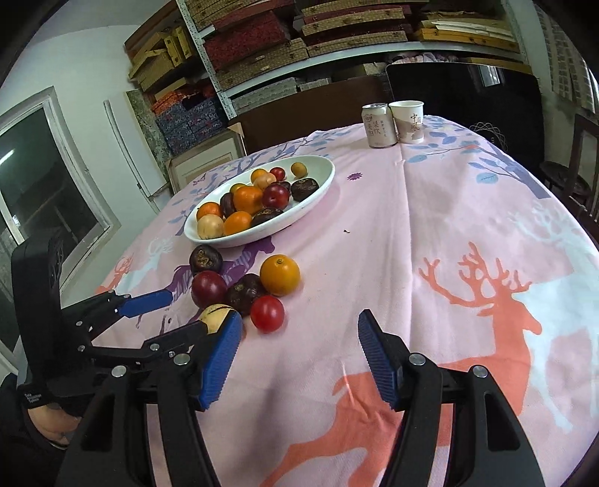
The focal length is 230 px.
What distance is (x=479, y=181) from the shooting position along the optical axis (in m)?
0.223

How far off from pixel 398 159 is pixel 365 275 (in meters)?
0.262

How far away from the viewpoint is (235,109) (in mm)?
1163

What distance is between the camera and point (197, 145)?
4.163 feet

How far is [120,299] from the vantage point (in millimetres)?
167

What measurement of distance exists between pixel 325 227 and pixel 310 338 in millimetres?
144

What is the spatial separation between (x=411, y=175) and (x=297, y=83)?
1144 mm

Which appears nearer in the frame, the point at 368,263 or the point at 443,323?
the point at 443,323

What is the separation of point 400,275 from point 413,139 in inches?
13.82

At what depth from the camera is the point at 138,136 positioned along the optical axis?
115.6 centimetres

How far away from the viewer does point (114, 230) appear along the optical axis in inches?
42.91

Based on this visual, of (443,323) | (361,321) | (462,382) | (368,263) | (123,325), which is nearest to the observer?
(462,382)

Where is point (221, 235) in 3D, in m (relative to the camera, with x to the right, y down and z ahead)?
(-0.114, -0.028, 0.315)

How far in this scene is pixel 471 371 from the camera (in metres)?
0.060

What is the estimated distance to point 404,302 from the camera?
0.165 meters

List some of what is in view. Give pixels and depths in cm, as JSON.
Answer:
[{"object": "paper cup", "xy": [407, 122], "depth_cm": 36.1}, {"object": "small red tomato", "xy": [267, 312], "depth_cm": 17.6}, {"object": "dark red plum", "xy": [208, 288], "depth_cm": 21.2}, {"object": "drink can", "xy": [378, 125], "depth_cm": 38.8}, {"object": "pale yellow striped fruit", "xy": [215, 317], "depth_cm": 17.7}, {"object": "white oval plate", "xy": [321, 189], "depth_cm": 27.3}]

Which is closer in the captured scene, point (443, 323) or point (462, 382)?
point (462, 382)

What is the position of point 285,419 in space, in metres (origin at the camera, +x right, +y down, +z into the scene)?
(-0.011, 0.110, 0.126)
